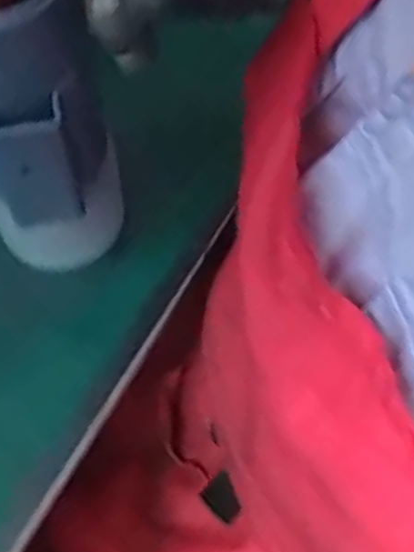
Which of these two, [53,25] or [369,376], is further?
[53,25]

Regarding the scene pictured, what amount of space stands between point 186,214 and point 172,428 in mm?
165

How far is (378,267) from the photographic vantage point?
9.59 inches

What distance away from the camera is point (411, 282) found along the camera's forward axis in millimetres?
227

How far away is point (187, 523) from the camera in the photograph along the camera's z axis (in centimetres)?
44.4

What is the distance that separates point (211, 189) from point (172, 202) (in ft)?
0.122

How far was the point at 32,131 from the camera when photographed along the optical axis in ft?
1.093

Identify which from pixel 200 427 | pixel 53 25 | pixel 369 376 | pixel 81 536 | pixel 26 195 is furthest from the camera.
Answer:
pixel 81 536

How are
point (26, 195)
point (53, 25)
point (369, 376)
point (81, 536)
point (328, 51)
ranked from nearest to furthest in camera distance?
point (369, 376) < point (328, 51) < point (53, 25) < point (26, 195) < point (81, 536)

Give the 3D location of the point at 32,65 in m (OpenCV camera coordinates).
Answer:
(-0.079, -0.094, 0.325)

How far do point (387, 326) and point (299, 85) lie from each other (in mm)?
110

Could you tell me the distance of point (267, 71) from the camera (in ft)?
1.053

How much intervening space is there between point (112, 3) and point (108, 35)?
0.037 feet

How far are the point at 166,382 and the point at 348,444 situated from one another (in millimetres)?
277

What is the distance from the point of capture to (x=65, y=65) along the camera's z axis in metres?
0.334

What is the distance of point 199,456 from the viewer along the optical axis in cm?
44.8

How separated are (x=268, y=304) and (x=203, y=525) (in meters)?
0.210

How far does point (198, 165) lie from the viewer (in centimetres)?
53.1

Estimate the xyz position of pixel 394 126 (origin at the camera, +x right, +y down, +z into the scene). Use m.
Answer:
(0.063, -0.050, 0.245)

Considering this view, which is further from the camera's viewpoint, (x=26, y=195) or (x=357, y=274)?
(x=26, y=195)

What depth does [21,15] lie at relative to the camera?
0.304 meters

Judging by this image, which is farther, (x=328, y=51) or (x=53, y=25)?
(x=53, y=25)

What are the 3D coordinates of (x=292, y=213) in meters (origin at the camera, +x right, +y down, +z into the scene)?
(0.033, -0.024, 0.275)
